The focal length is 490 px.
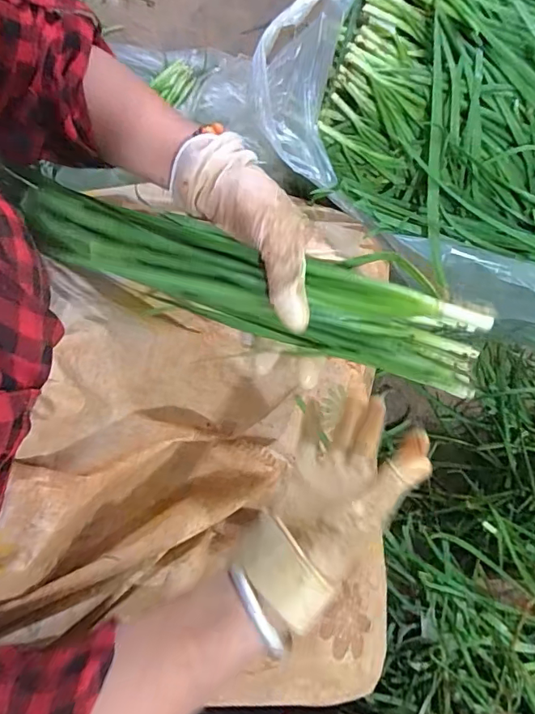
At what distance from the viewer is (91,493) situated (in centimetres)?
32.8

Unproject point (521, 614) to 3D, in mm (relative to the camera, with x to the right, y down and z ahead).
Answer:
(294, 292, 588)

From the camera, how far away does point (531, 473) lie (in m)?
0.85

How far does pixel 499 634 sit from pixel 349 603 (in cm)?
24.8

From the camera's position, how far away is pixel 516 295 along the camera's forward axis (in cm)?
50.7

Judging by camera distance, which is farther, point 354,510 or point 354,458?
point 354,458

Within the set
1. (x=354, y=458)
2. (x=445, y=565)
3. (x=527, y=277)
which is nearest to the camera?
(x=354, y=458)

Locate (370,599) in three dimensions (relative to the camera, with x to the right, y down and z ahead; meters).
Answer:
(0.098, 0.223, 0.482)

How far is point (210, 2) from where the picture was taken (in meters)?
1.08

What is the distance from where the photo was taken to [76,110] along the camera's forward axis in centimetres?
32.0

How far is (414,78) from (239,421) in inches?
15.35

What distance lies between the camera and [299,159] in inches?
20.05

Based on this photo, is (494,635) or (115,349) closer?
(115,349)

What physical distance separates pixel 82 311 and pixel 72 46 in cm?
17.9

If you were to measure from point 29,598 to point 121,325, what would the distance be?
18.7 centimetres

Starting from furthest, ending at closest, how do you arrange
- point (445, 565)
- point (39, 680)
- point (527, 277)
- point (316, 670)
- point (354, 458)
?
point (445, 565) > point (527, 277) > point (316, 670) > point (354, 458) > point (39, 680)

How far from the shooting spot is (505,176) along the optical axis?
534mm

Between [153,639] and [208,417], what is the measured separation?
178 mm

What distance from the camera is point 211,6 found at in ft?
3.52

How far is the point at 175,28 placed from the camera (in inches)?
43.69

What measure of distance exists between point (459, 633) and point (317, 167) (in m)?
0.56

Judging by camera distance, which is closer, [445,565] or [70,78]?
[70,78]

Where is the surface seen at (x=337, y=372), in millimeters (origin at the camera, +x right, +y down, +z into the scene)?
(82, 15, 570)
